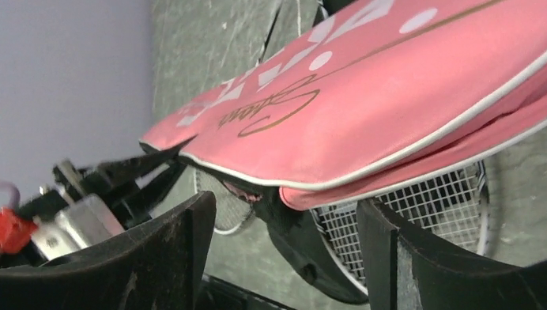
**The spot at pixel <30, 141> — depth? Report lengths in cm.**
Approximately 70.2 cm.

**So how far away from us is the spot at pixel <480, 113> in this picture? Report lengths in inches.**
Approximately 4.0 in.

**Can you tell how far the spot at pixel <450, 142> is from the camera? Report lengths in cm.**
Approximately 11.0 cm.

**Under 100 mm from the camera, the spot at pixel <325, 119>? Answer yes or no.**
No.

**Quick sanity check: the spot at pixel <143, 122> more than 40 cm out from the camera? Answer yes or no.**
Yes.

